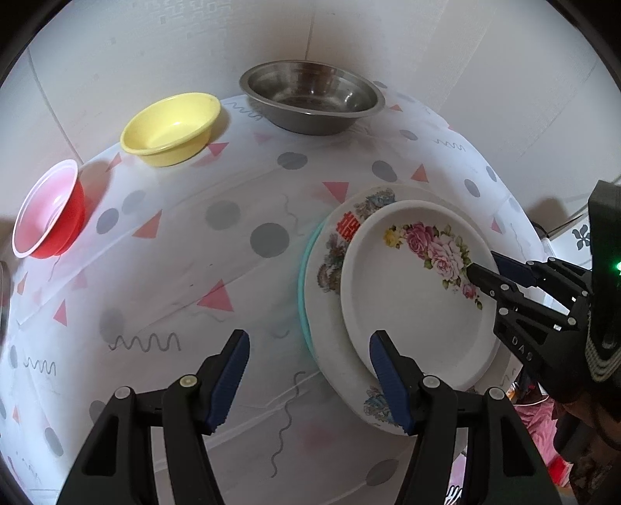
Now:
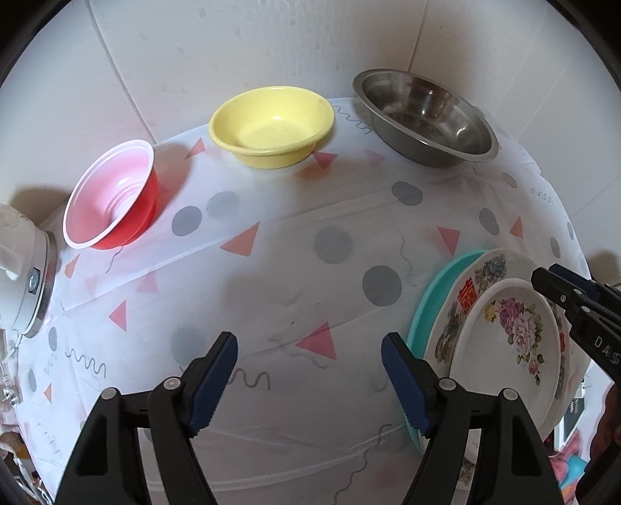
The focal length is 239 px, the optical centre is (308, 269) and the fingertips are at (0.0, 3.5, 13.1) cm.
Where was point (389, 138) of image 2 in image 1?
[276, 119]
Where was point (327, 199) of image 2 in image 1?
[217, 179]
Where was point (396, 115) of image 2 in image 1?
[288, 100]
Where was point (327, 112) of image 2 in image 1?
[215, 107]
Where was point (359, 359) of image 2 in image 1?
[255, 309]
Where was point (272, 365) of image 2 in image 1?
[178, 326]
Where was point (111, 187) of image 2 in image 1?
[48, 206]
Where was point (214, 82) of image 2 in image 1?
[126, 100]
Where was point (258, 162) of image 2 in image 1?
[159, 160]
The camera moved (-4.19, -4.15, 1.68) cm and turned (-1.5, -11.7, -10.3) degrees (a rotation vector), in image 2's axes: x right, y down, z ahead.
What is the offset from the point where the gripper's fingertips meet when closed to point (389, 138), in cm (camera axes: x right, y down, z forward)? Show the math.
Match in image 1: (276, 119)
Lens distortion: too large to triangulate
Depth ≈ 20.0 cm
Right of the camera ≈ 8.0 cm
Down from the camera ≈ -12.8 cm
Offset = (right, down, depth) - fingertips = (8.0, -12.8, 20.0) - (0.0, 3.5, 13.1) = (8.0, -16.3, 6.9) cm
Between the fingers? no
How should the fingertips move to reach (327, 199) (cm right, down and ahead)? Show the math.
Match in image 1: (217, 179)
Lens distortion: too large to triangulate
Depth ≈ 19.0 cm
Right of the camera = (x - centre x) · depth / focal length = (327 - 308) · 19.0 / 239 = 1.5 cm
Down from the camera = (y - centre y) · depth / focal length = (199 - 269) · 19.0 / 239 = -5.6 cm
Offset = (right, down, depth) - fingertips = (1.5, -5.6, 19.0) - (0.0, 3.5, 13.1) = (1.5, -9.1, 5.9) cm
Between the fingers? no
